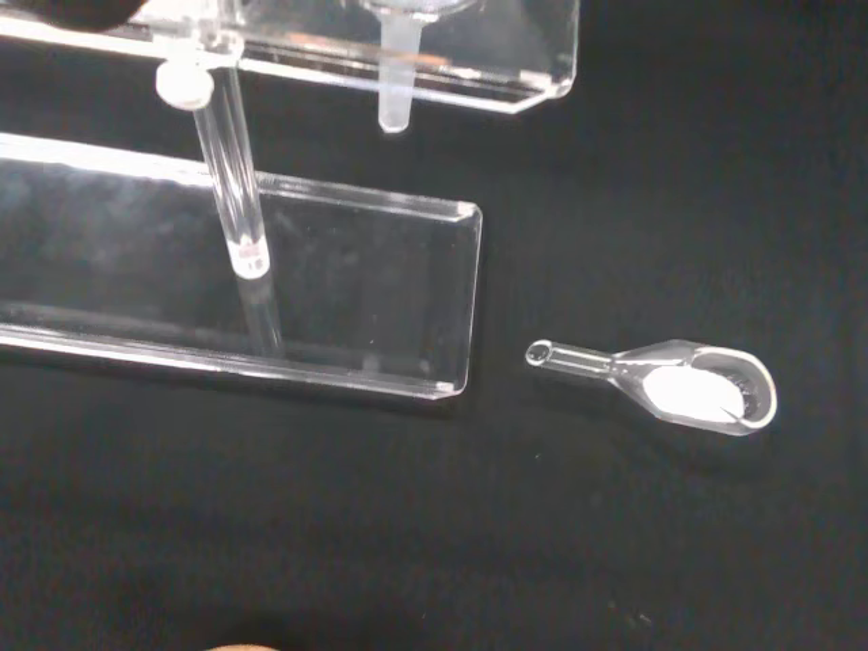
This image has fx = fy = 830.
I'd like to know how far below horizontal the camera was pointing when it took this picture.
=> 65 degrees.
